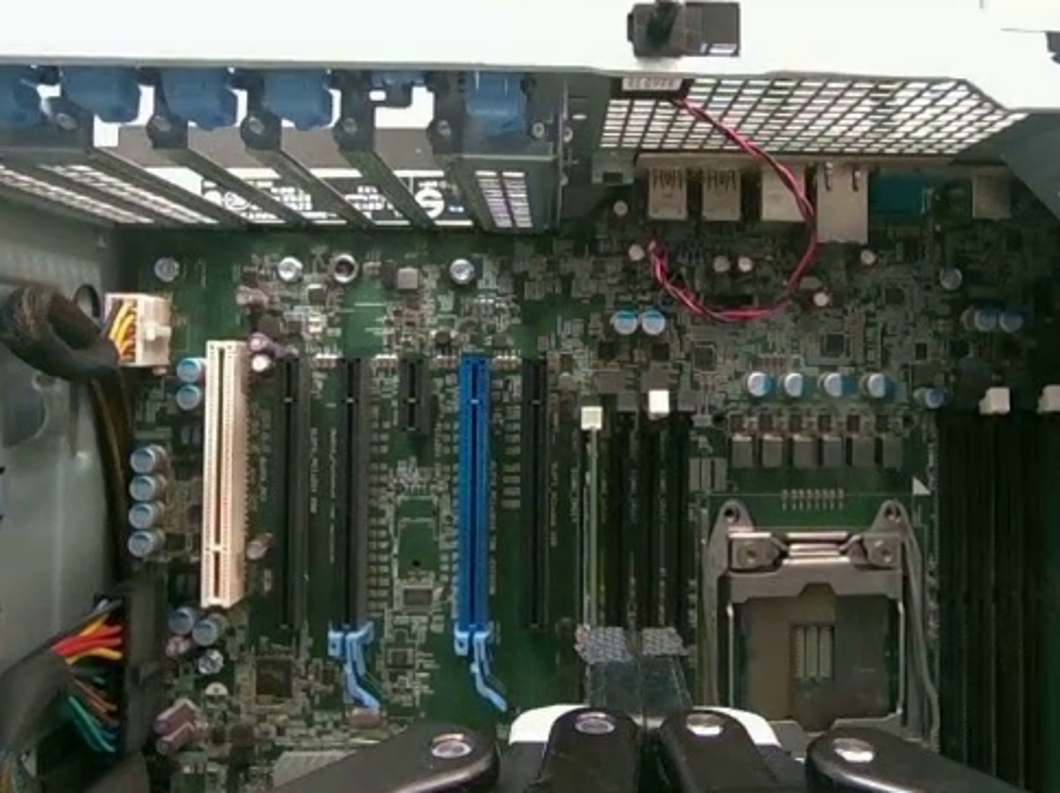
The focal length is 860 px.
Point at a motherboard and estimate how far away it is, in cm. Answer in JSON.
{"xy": [462, 477], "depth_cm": 28.8}
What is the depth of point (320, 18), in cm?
14.9
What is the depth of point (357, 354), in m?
0.296
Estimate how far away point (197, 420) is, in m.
0.291
